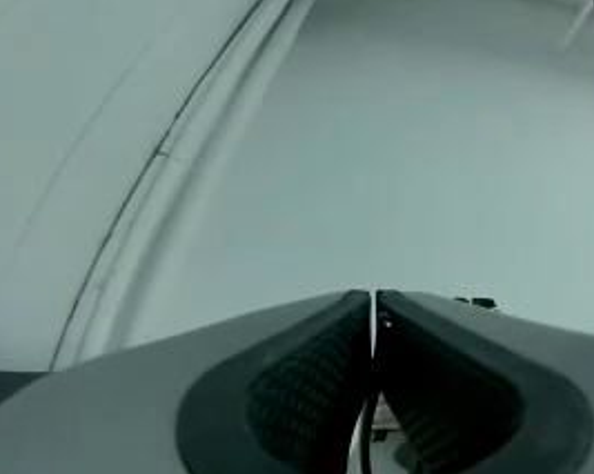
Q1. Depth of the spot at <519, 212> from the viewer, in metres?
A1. The depth is 1.127 m.

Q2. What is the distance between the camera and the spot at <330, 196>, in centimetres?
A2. 120.7 cm or so.

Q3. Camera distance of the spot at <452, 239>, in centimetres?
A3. Estimated at 113.4 cm.

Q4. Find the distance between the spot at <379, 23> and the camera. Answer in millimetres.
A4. Close to 1424 mm.

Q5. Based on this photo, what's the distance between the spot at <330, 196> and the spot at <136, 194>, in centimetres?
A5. roughly 63.1 cm

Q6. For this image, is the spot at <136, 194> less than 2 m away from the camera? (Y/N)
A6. Y

